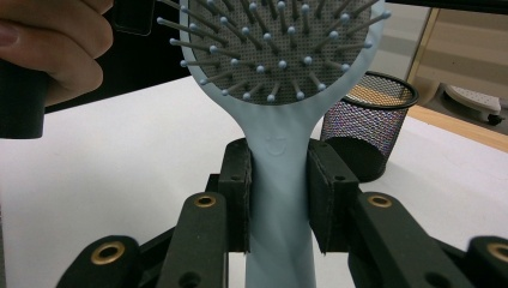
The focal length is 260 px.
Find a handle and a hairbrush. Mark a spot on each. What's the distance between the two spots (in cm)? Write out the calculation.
Handle: pixel (23, 82), depth ≈ 10.6 cm
Hairbrush: pixel (279, 57), depth ≈ 8.4 cm
Gap across the image ≈ 10.3 cm
Depth gap = 10.6 − 8.4 = 2.2 cm
Distance = √(gap across the image² + depth gap²) = √(10.3² + 2.2²) = 10.5 cm
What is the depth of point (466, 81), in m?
1.179
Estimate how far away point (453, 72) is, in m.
1.202
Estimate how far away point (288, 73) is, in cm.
8.5
